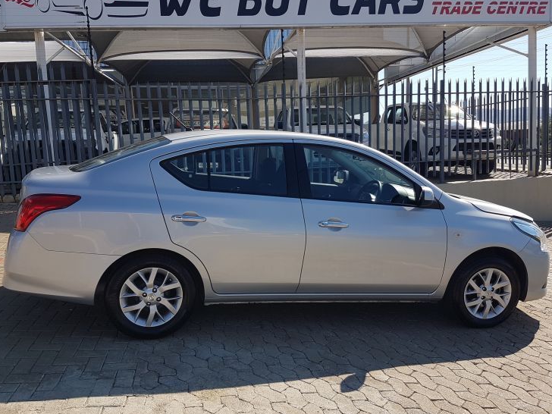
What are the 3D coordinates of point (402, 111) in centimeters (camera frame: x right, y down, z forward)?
(224, -170, 983)

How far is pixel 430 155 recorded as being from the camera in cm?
1105

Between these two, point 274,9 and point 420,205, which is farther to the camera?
point 274,9

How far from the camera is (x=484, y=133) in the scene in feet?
36.3

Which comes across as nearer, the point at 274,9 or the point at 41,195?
the point at 41,195

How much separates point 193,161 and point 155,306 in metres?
1.15

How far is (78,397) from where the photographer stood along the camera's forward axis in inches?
135

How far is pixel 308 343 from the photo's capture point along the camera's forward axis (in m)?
4.37

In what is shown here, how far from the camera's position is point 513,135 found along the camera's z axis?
10.9m

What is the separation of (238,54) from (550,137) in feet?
30.2

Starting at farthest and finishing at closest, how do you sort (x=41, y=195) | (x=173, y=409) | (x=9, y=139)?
(x=9, y=139) → (x=41, y=195) → (x=173, y=409)

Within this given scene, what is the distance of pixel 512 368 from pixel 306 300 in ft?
5.28

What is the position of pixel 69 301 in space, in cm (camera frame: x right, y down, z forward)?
(-154, 71, 413)

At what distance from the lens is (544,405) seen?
3599 millimetres

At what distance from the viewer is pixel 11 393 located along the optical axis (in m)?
3.46

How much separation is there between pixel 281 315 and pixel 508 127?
7.71 m

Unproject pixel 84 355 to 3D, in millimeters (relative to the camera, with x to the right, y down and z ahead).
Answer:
(-1393, 1079, 4028)

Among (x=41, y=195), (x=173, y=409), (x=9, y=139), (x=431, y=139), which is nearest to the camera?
(x=173, y=409)

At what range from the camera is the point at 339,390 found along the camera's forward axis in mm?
3656

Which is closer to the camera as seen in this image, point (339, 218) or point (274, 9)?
point (339, 218)

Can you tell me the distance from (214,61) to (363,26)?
35.8 feet

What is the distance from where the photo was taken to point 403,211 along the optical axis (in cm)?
450

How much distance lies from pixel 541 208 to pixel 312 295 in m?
7.58
